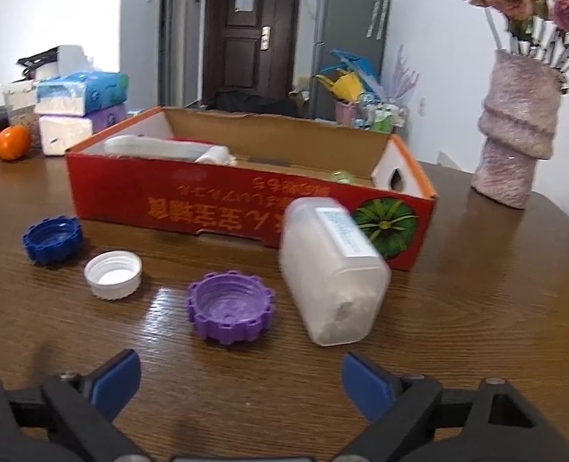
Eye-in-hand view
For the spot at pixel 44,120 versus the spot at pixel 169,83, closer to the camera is the spot at pixel 44,120.
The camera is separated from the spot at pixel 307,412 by 18 cm.
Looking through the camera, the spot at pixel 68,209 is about 35 cm away.
